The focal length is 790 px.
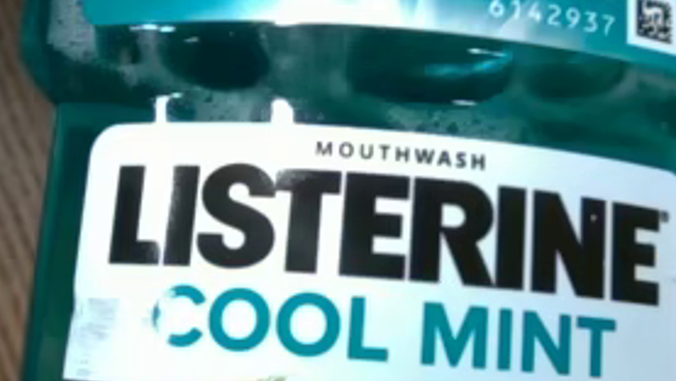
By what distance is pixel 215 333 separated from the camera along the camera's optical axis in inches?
2.58

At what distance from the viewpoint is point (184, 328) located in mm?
66

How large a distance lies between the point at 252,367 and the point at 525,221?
26 millimetres

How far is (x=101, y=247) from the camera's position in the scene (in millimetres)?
70

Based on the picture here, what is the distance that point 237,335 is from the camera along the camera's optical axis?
0.065 metres

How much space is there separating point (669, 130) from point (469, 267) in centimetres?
2.4

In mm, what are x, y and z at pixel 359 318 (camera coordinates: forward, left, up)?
(65, -2, -11)

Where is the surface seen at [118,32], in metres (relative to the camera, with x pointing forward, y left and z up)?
(0.071, 0.020, 0.014)

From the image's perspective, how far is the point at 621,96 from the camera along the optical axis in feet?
0.232

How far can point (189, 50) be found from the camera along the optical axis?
0.228ft

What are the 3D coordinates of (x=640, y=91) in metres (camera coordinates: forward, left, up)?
(0.071, -0.027, 0.009)

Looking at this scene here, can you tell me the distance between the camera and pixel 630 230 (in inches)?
2.78

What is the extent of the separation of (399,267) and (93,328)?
0.027m

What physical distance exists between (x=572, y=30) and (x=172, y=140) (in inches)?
1.41

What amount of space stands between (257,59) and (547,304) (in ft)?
0.106

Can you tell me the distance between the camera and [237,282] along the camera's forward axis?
6.6 centimetres

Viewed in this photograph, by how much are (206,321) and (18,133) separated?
5.7 cm

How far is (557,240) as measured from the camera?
0.223 feet
